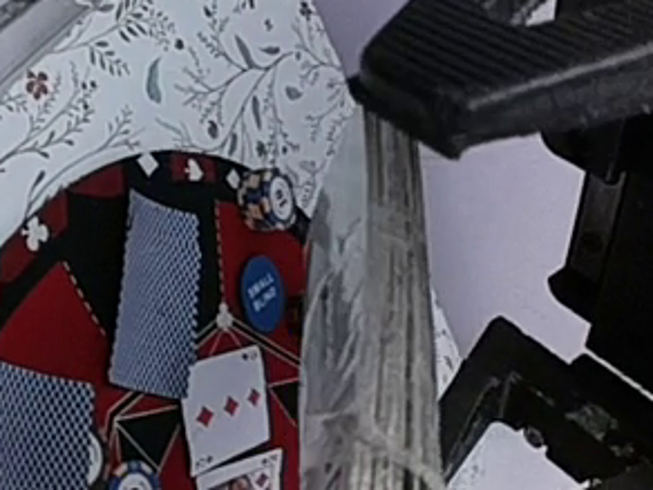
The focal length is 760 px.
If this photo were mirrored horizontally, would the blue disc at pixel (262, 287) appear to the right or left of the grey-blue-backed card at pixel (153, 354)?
left
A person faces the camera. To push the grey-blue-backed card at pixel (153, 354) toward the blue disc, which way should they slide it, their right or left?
left
